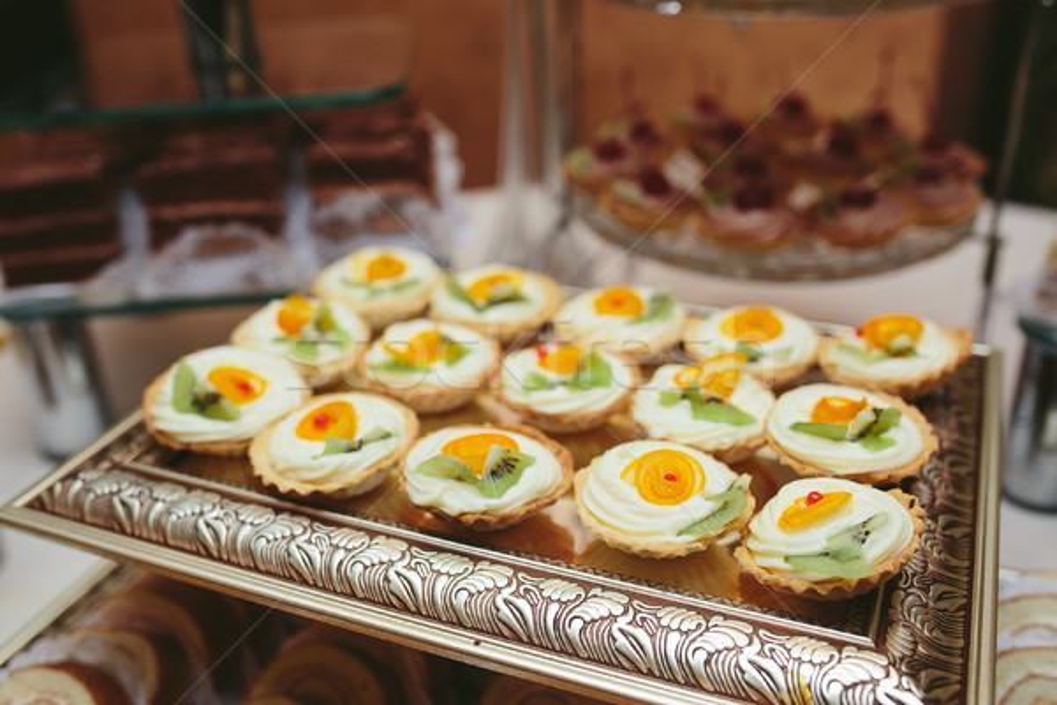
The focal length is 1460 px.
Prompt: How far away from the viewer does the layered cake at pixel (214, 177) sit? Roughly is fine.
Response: 86 centimeters

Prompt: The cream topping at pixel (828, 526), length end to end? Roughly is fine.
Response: 6 centimeters

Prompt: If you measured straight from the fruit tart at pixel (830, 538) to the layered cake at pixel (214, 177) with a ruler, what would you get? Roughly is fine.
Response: 47 centimeters

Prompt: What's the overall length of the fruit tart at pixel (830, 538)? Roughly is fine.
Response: 7 centimeters

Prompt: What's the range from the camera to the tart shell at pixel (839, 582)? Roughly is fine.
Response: 53 centimeters

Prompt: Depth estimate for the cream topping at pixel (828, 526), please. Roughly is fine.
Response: 55 centimeters

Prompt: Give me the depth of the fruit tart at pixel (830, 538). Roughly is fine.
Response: 55 centimeters

